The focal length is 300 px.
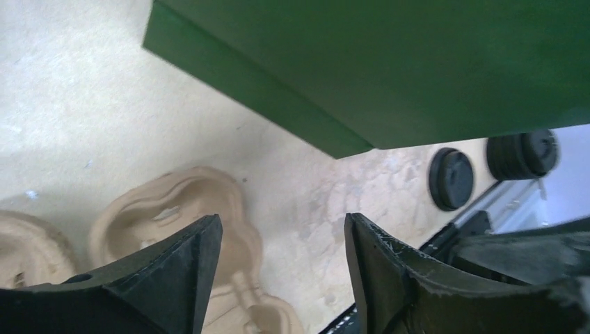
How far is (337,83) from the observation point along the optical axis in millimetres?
194

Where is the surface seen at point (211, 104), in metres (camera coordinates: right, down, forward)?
(-0.076, -0.056, 0.258)

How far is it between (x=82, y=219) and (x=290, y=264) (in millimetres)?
178

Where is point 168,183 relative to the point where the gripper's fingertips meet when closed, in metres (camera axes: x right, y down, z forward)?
(-0.080, -0.016, 0.051)

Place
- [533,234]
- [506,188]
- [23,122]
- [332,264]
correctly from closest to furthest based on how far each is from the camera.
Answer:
[533,234] → [23,122] → [332,264] → [506,188]

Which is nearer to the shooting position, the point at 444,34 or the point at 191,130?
the point at 444,34

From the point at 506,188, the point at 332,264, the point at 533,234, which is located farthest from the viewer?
the point at 506,188

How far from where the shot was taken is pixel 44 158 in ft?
0.657

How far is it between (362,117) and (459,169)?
0.262 meters

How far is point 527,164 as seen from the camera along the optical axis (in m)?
0.440

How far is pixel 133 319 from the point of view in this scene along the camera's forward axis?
0.234 feet

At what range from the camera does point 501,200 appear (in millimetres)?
491

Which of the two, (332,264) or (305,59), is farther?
(332,264)

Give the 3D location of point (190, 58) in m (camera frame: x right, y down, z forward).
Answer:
(-0.082, -0.084, 0.226)

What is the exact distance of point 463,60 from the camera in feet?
0.457

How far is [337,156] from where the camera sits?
31.7cm

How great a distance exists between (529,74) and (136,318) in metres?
0.174

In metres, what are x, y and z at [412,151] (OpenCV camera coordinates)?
(0.148, -0.024, 0.391)

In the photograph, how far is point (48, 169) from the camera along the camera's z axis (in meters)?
0.201

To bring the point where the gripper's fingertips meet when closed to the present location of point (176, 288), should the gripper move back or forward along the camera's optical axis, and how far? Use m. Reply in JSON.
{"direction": "back", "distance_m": 0.052}

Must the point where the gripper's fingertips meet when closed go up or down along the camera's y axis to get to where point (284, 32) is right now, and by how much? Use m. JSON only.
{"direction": "up", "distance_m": 0.101}

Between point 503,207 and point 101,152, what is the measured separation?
0.563 meters

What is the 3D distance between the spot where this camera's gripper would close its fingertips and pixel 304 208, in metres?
0.158

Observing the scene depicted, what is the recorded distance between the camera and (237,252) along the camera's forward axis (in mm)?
239

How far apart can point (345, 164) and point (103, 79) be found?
9.24 inches

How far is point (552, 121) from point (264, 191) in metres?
0.214

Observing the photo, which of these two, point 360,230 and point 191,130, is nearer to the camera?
point 360,230
